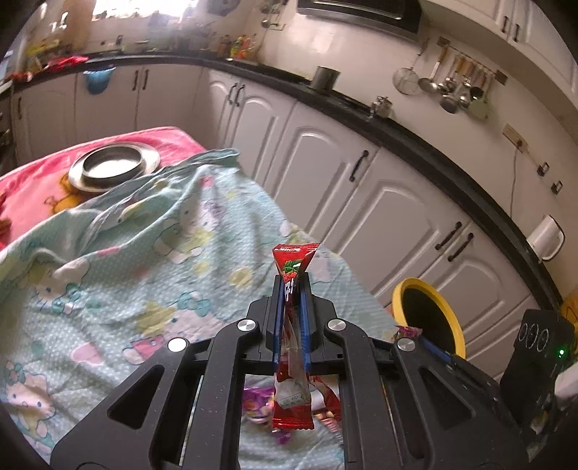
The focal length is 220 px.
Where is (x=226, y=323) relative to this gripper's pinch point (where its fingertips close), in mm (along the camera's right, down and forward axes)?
(-69, 68, 96)

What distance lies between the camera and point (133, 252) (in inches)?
8.75

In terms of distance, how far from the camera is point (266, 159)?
101.5 centimetres

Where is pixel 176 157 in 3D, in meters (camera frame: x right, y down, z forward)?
(-0.246, -0.160, 0.429)

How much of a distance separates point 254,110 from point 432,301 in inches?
41.86

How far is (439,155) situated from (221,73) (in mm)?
1298

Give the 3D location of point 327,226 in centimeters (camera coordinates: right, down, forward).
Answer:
(16.3, -1.4, 91.5)

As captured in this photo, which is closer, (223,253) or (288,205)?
(223,253)

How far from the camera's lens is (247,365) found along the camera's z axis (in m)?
0.066

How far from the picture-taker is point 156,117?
1.117 meters

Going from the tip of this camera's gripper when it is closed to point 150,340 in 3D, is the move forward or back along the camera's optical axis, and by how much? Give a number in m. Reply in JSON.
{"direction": "forward", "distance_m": 0.044}

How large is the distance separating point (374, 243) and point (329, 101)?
22.18 inches

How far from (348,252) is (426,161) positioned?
0.471m

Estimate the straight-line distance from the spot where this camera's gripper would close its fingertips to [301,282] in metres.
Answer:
0.026

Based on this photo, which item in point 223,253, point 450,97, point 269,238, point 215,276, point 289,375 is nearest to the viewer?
point 289,375

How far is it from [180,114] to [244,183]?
123.3 centimetres

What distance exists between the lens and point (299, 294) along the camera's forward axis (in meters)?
0.103

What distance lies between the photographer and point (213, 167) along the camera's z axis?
0.422m

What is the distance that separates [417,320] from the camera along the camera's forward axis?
525 millimetres

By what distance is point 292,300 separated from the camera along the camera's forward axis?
10.1 cm

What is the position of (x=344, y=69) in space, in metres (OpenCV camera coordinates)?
(0.352, -1.011, 1.102)

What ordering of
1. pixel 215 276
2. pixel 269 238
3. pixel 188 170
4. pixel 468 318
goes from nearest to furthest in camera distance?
pixel 215 276 < pixel 269 238 < pixel 188 170 < pixel 468 318

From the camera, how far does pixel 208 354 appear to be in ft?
0.221

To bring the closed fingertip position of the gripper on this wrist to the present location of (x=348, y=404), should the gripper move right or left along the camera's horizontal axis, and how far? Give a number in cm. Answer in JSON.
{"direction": "right", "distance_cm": 1.8}

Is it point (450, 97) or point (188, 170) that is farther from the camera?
point (450, 97)

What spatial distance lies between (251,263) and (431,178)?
1.960ft

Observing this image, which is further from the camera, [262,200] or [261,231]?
[262,200]
